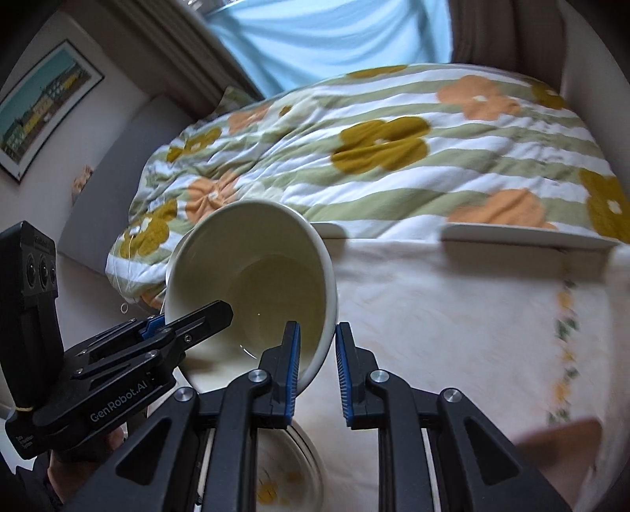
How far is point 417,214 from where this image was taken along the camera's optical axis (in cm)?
43.1

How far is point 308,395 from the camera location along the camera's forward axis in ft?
0.719

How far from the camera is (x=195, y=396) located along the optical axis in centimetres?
6.5

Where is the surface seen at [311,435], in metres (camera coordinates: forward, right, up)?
(0.200, -0.003, -0.166)

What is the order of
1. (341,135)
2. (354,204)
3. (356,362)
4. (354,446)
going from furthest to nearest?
(341,135)
(354,204)
(354,446)
(356,362)

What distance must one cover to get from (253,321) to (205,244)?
0.062m

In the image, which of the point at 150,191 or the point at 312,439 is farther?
the point at 150,191

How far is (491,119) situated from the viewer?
435mm

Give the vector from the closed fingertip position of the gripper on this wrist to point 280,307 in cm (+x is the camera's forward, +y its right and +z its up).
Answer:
(2.7, -2.3, 1.1)

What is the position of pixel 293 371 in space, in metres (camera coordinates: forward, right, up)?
(0.082, -0.008, -0.037)

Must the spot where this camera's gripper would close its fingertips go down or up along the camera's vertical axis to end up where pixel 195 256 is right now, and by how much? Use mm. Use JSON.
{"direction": "up", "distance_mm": 45}

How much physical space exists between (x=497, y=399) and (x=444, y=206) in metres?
0.371

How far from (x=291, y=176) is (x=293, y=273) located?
53.2 cm

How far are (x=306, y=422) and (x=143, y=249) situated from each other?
0.780m

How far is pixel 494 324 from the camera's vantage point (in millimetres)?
172

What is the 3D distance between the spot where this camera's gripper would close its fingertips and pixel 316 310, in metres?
0.019

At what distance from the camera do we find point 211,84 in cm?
97.4

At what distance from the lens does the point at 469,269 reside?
19.9cm

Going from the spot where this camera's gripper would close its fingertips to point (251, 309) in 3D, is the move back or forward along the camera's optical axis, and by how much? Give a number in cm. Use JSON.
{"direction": "forward", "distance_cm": 3.4}

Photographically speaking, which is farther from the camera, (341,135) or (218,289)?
(341,135)

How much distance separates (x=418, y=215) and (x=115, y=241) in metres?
1.112

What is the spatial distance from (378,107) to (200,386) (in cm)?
79.0

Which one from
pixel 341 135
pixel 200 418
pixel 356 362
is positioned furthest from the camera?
pixel 341 135

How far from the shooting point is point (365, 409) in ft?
0.213

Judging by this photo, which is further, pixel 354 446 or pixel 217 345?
pixel 354 446

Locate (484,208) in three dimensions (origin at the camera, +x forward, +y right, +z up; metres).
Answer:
(0.381, 0.335, 0.118)

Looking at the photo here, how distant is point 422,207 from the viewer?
1.417 feet
